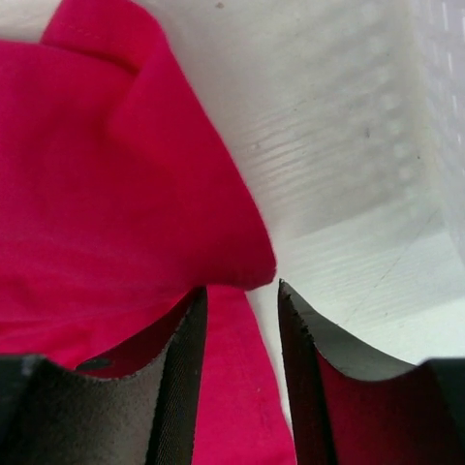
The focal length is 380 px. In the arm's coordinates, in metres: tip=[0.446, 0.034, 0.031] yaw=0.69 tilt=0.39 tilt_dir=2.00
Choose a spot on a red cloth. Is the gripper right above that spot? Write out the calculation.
Red cloth: at (89, 198)
Where the gripper would land: (240, 267)
Error right in the image ≈ -0.054 m
Error up in the image ≈ 0.035 m
Image right, in the arm's axes = (cos(yaw), sin(yaw)) = (cos(0.69), sin(0.69)) = (0.771, 0.637)
Image up, in the arm's axes = (-sin(yaw), cos(yaw)) = (-0.637, 0.771)
Move = error right × image right + error up × image up = -0.054 × (0.771, 0.637) + 0.035 × (-0.637, 0.771) = (-0.064, -0.007) m
Target = tip + move = (0.446, 0.034) + (-0.064, -0.007) = (0.382, 0.027) m
Length of the move = √((-0.064)² + (-0.007)²) = 0.064 m
Lined up (within 0.02 m)? 0.064 ≥ 0.02, so no
